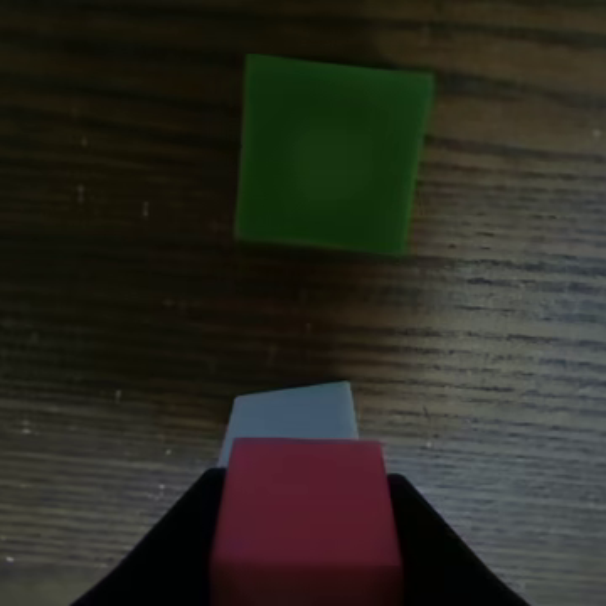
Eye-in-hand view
Query: from the fingertips, is the green cube at (334,116) under 6 inches away
True or false?
Result: true
